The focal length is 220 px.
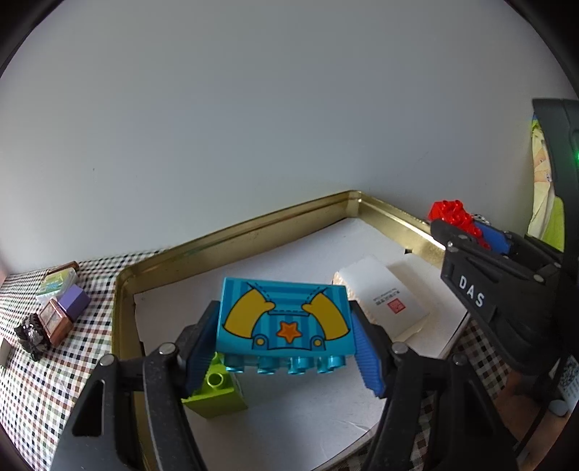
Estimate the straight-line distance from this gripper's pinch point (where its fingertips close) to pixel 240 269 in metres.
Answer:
0.104

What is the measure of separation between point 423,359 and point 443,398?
0.064 feet

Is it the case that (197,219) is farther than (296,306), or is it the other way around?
(197,219)

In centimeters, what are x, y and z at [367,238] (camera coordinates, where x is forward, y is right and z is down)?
(26.6, 10.3, -1.2)

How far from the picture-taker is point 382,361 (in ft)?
0.217

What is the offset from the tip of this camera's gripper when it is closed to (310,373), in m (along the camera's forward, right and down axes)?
(0.013, 0.019, 0.057)

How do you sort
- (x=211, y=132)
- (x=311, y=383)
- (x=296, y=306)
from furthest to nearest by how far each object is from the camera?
(x=211, y=132)
(x=311, y=383)
(x=296, y=306)

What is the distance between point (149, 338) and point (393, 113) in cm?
38.1

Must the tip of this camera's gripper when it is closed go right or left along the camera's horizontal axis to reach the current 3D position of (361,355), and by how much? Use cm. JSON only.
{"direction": "right", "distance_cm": 3.2}

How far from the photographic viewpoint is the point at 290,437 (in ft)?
0.347

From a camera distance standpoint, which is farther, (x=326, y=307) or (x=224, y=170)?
(x=224, y=170)

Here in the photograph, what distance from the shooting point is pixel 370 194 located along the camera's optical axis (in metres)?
0.307

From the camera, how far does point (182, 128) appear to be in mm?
197

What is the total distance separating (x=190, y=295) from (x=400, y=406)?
196 millimetres

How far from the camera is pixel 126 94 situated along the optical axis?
0.151m

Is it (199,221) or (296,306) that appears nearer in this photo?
(296,306)

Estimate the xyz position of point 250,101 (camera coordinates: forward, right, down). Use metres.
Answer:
(0.199, -0.038, -0.158)

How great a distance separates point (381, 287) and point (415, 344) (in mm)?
62

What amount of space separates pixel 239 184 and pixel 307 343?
0.213 meters

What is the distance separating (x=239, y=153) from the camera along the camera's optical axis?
23.1cm

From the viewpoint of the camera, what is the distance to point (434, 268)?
8.69 inches

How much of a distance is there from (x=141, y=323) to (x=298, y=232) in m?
0.195

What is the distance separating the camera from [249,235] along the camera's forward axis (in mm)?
222

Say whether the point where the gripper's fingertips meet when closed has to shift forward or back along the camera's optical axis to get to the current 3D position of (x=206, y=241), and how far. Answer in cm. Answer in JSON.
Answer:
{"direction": "forward", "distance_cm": 7.0}

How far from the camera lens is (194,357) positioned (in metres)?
0.070

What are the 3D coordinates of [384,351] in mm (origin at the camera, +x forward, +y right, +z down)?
(70, 37, 39)

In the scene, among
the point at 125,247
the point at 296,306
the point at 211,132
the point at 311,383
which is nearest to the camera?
the point at 296,306
